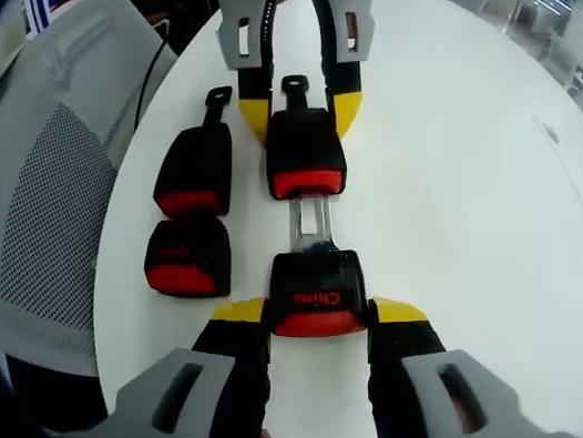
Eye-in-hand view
Checking: how far is point (x=369, y=222) from point (x=341, y=347)?
A: 208 mm
B: 86 mm
C: 134 mm
B
whats closer to the camera point (x=211, y=74) or point (x=348, y=38)
A: point (x=211, y=74)
B: point (x=348, y=38)
B
Give me the range from the camera to point (x=162, y=326).
A: 79 mm
B: 129 mm
C: 210 mm
D: 344 mm
B
What's the distance to point (x=369, y=222) from the camera position?
A: 95 mm
B: 157 mm
B
Where along the depth axis is point (x=143, y=278), counting from the camera?
A: 258 mm
B: 465 mm
C: 143 mm
C
Tell me the distance between the camera and point (x=172, y=313).
A: 133 mm
B: 389 mm
C: 272 mm
D: 190 mm
A
